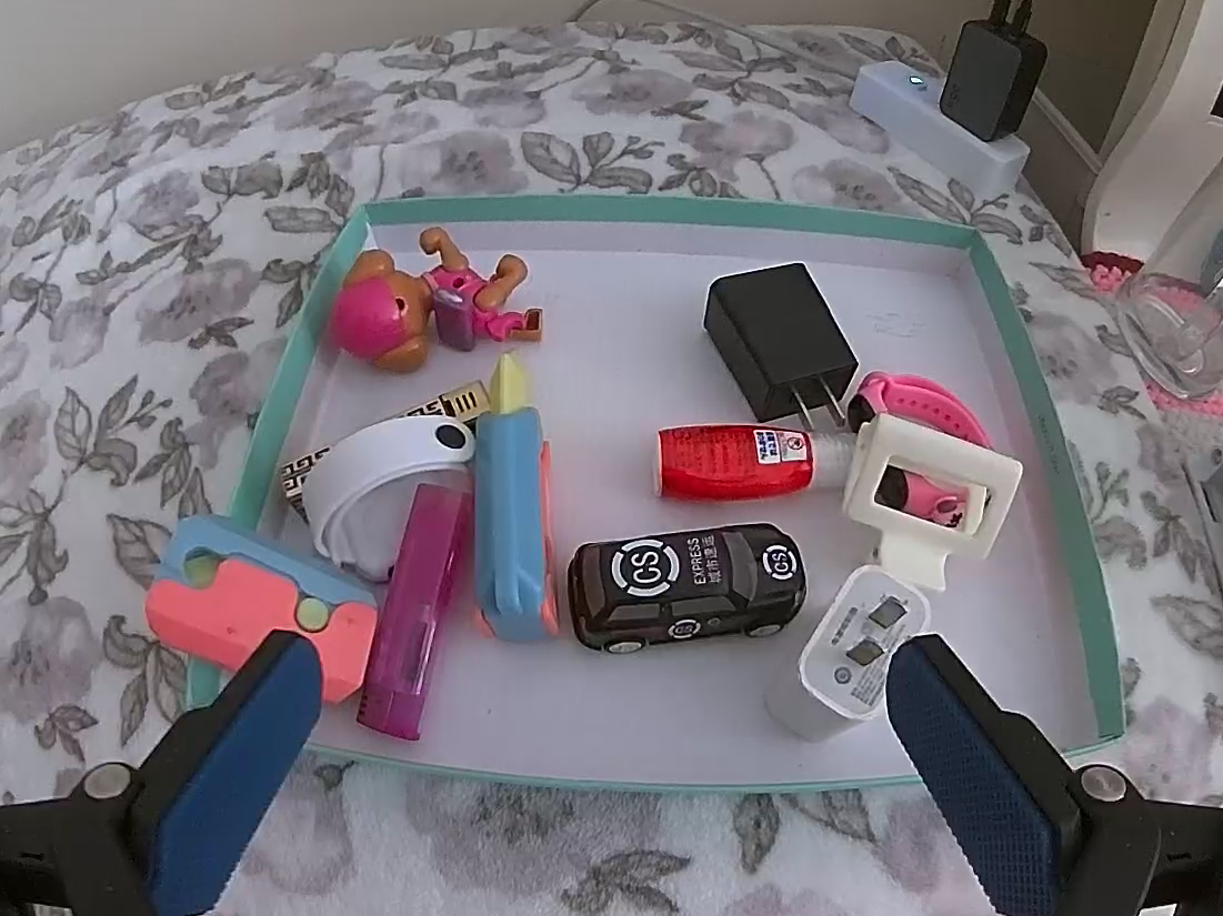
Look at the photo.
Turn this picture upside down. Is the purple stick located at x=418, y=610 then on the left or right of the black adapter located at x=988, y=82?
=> right
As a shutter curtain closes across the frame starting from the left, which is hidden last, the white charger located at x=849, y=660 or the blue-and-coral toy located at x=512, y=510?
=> the white charger
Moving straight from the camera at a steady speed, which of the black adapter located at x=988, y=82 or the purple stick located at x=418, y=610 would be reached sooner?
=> the purple stick
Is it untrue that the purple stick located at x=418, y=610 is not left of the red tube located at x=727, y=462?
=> yes
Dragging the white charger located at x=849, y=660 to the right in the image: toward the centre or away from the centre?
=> away from the centre
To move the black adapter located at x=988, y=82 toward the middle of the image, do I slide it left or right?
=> left
